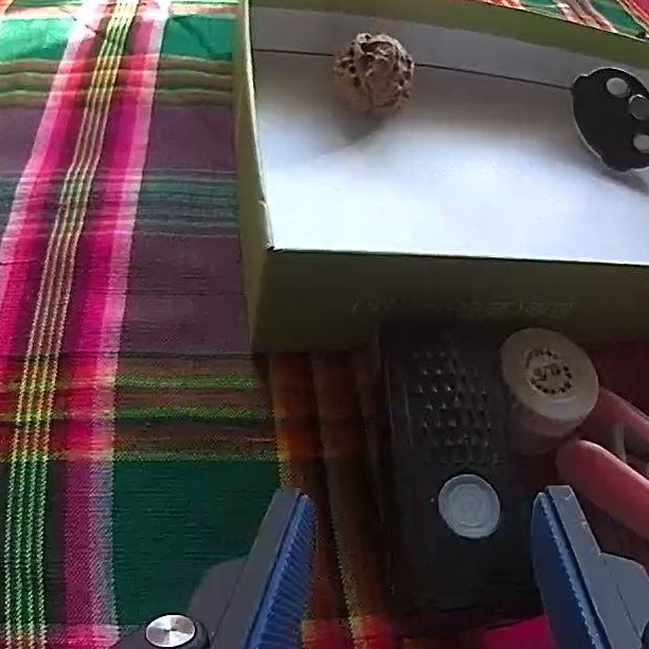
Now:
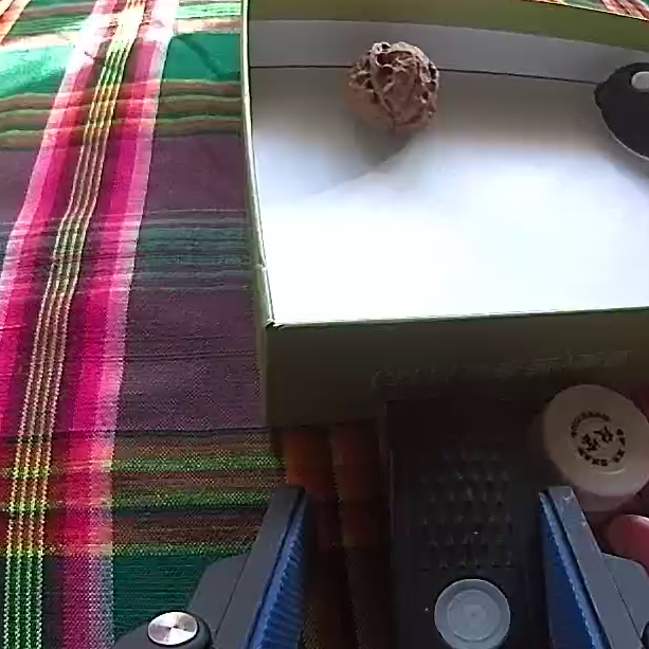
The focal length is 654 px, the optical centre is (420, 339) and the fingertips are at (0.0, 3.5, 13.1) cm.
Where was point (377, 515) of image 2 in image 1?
[354, 433]
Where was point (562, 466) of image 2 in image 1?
[517, 391]
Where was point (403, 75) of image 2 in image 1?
[383, 63]
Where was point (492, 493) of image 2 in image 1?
[476, 404]
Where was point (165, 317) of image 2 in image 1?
[165, 257]
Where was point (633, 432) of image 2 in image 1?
[578, 369]
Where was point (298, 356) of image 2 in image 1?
[292, 279]
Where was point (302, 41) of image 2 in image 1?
[293, 28]
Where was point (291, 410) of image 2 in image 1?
[281, 332]
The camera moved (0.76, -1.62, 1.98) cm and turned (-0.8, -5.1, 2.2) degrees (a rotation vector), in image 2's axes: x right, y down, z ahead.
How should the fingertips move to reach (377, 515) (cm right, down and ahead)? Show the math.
Match in image 1: (354, 433)
Lens distortion: small
With the camera's turn undone = (354, 433) rotated by (0.8, 5.1, -2.2) degrees = (416, 425)
Parallax in y = 425 - 515 = -90 px
Pixels from centre = 425 - 339 = 86 px
Depth = (focal length * move down - pixels from centre * move ahead) / parallax = (654 * (-1.62) - 86 * 1.98) / (-90) = (-1059.48 - 170.28) / (-90) = -1229.76 / (-90) = 13.7 cm
Right of the camera = (x - centre x) * depth / focal length = (377 - 420) * 13.7 / 654 = -0.9 cm
Down from the camera = (y - centre y) * depth / focal length = (515 - 339) * 13.7 / 654 = 3.7 cm
Offset = (right, down, depth) - fingertips = (-0.9, 3.7, 13.7) - (0.0, 3.5, 13.1) = (-0.9, 0.2, 0.6) cm
Between the fingers? maybe
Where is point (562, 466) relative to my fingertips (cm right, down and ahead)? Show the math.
Match in image 1: (517, 391)
Lens distortion: small
With the camera's turn undone = (517, 391) rotated by (0.8, 5.1, -2.2) degrees = (579, 378)
Parallax in y = 378 - 466 = -88 px
Pixels from centre = 378 - 339 = 39 px
Depth = (focal length * move down - pixels from centre * move ahead) / parallax = (654 * (-1.62) - 39 * 1.98) / (-88) = (-1059.48 - 77.22) / (-88) = -1136.7 / (-88) = 12.9 cm
Right of the camera = (x - centre x) * depth / focal length = (562 - 420) * 12.9 / 654 = 2.8 cm
Down from the camera = (y - centre y) * depth / focal length = (466 - 339) * 12.9 / 654 = 2.5 cm
Offset = (right, down, depth) - fingertips = (2.8, 2.5, 12.9) - (0.0, 3.5, 13.1) = (2.8, -1.0, -0.2) cm
Between the fingers? maybe
